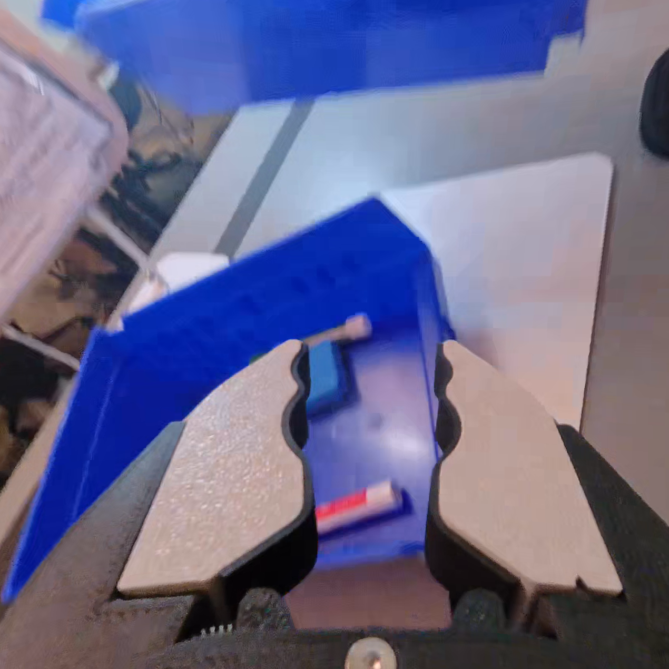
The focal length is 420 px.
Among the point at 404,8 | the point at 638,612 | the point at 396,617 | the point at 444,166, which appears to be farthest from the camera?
the point at 444,166

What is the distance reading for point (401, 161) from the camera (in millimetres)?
457

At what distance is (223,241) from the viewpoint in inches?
22.55

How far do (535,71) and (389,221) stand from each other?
0.11 m

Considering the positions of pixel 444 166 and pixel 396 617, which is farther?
pixel 444 166

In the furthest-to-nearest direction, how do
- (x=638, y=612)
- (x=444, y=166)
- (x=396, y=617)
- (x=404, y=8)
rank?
(x=444, y=166) > (x=396, y=617) > (x=404, y=8) > (x=638, y=612)

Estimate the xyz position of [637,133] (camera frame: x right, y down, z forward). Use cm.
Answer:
(23.2, -15.3, 31.9)

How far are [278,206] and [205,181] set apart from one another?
212 millimetres

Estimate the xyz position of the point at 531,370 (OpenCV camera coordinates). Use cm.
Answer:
(13.1, 2.4, 26.8)

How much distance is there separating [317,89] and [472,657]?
0.984 ft

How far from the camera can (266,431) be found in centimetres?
9.1

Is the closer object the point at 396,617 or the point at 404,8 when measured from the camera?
the point at 404,8

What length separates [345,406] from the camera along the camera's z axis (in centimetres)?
33.4

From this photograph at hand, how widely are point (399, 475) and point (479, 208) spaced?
0.771 feet

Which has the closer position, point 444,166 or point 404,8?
point 404,8

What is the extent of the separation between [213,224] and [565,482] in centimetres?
59.9

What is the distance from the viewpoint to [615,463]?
21.6 cm

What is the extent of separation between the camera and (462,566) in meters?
0.07

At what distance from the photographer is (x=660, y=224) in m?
0.27

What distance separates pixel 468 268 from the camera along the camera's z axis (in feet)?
1.11

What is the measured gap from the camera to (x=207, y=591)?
6.0cm

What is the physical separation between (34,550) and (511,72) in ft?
1.35

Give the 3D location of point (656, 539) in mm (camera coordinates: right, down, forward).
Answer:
(53, 33, 61)
